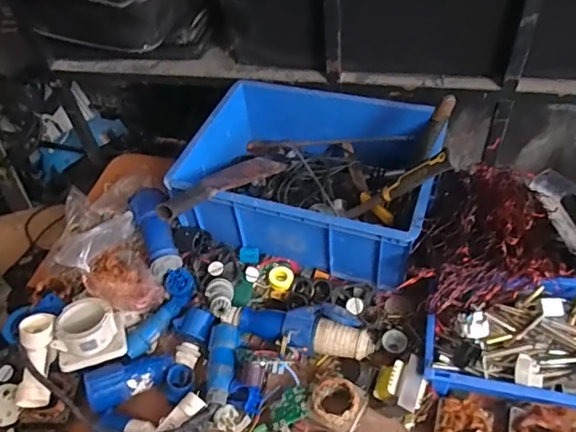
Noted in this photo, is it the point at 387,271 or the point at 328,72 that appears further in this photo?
the point at 328,72

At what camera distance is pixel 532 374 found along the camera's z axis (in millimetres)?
738

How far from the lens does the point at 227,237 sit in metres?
1.012

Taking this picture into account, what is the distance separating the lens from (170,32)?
1.147 m

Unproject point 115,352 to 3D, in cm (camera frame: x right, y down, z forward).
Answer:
(-29.2, 23.1, 84.1)

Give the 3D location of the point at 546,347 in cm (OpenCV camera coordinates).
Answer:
(40.5, 20.7, 77.8)

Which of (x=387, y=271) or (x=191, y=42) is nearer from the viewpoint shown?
(x=387, y=271)

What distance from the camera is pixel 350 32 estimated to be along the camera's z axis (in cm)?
104.4

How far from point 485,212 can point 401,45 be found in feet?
1.439

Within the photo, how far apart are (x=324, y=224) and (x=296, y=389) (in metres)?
0.276

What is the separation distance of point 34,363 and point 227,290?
0.336 metres

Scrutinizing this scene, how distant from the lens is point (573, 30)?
95.0cm

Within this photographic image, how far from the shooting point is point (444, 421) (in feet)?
2.461

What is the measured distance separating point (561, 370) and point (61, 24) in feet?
3.958

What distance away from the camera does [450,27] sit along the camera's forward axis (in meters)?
1.015

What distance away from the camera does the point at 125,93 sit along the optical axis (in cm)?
197.1

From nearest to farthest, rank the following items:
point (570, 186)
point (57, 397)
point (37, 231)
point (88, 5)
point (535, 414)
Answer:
point (535, 414) → point (57, 397) → point (570, 186) → point (88, 5) → point (37, 231)

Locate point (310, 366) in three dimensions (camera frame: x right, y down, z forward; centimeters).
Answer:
(3.9, 26.5, 87.2)

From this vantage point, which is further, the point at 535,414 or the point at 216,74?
the point at 216,74

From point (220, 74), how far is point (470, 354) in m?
0.807

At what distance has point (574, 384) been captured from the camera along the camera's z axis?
2.436 feet

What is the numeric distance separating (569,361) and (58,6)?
1184 millimetres

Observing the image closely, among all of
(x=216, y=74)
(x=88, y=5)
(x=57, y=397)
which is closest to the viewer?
(x=57, y=397)
